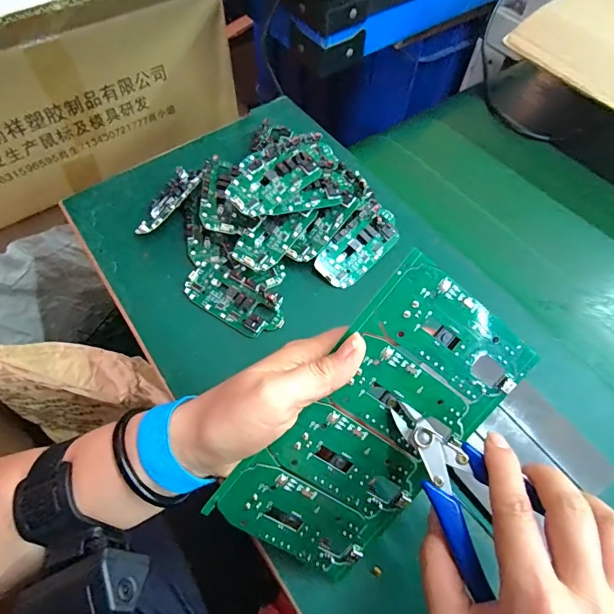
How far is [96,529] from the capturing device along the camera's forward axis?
24.1 cm

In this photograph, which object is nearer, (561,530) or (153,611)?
(561,530)

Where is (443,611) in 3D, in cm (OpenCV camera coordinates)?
(6.6, 14.9, 20.7)

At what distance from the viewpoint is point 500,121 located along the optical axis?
1.781ft

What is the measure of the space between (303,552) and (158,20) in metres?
0.60

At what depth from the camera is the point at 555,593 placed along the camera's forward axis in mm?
177

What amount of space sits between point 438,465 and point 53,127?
583 mm

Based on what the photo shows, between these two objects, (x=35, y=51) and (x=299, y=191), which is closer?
(x=299, y=191)

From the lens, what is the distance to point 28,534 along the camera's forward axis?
0.759 ft

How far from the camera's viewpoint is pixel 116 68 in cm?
53.3

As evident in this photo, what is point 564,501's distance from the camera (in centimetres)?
19.7

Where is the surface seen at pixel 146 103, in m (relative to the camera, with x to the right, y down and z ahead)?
(-0.223, -0.282, 0.587)

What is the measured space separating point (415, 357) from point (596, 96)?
1.311 feet

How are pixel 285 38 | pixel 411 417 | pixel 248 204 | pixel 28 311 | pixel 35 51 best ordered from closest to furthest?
pixel 411 417
pixel 248 204
pixel 35 51
pixel 285 38
pixel 28 311

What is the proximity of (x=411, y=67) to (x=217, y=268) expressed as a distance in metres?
0.55

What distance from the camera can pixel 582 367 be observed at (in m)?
0.36

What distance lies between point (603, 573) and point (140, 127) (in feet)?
2.20

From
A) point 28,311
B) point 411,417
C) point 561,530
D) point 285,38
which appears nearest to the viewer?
point 561,530

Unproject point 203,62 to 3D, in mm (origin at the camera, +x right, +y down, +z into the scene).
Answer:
(-146, -346, 599)

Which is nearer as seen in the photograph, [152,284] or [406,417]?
[406,417]

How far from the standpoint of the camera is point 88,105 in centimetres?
54.2

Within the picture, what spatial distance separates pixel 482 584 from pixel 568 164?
1.572 ft

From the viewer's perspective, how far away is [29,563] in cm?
24.8
